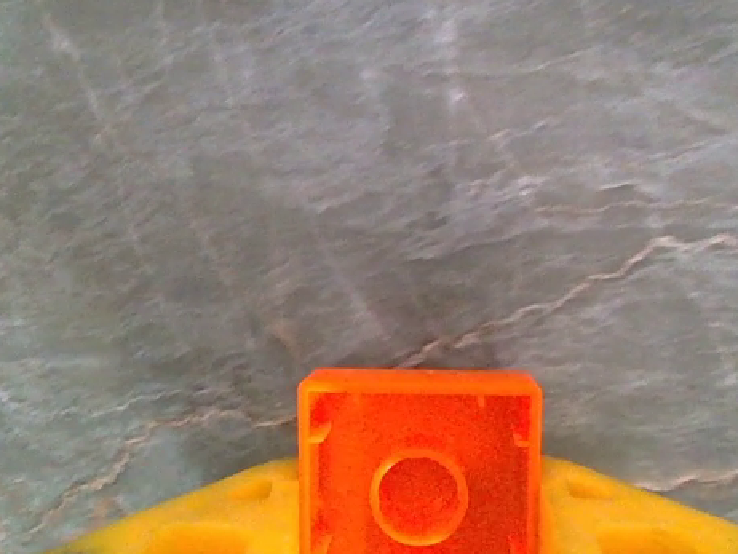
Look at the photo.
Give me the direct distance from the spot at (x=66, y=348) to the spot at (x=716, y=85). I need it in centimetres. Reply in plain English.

I'd say 11.1 cm.

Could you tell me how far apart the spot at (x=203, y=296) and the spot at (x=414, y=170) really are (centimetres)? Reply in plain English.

Around 3.9 cm, point to point.

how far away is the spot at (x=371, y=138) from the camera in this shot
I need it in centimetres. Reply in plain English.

Approximately 9.8 cm.

